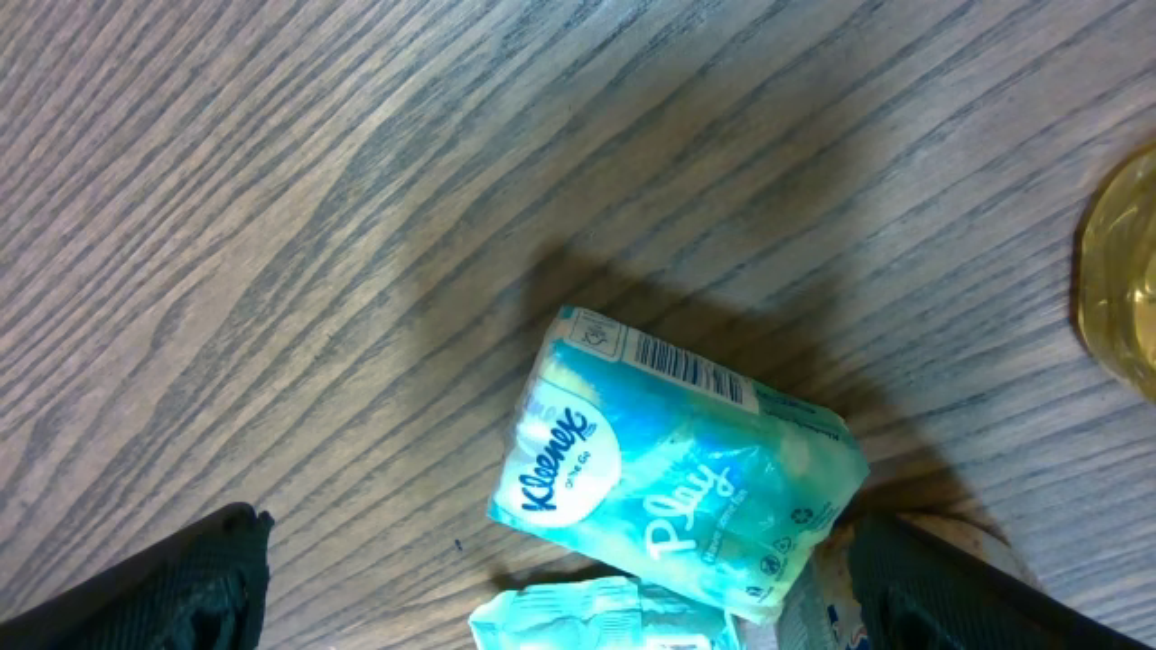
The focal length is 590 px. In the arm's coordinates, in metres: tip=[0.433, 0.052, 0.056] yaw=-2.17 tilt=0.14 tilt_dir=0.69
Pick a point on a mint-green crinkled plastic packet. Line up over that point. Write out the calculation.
Mint-green crinkled plastic packet: at (680, 472)
Spot straight below the gripper: (594, 424)
Gap right in the image ≈ 0.019 m
Gap up in the image ≈ -0.010 m
Image right, in the arm's axes = (cos(yaw), sin(yaw)) = (cos(-2.17), sin(-2.17)) = (-0.564, -0.826)
Image up, in the arm's axes = (-sin(yaw), cos(yaw)) = (0.826, -0.564)
Move = gap right * image right + gap up * image up = 0.019 * (-0.564, -0.826) + (-0.010) * (0.826, -0.564) = (-0.019, -0.010) m
Target = tip + move = (0.433, 0.052) + (-0.019, -0.010) = (0.414, 0.042) m
Length of the move = sqrt((-0.019)^2 + (-0.010)^2) = 0.021 m
Lined up before moving (within 0.02 m)? 0.021 >= 0.02, so no
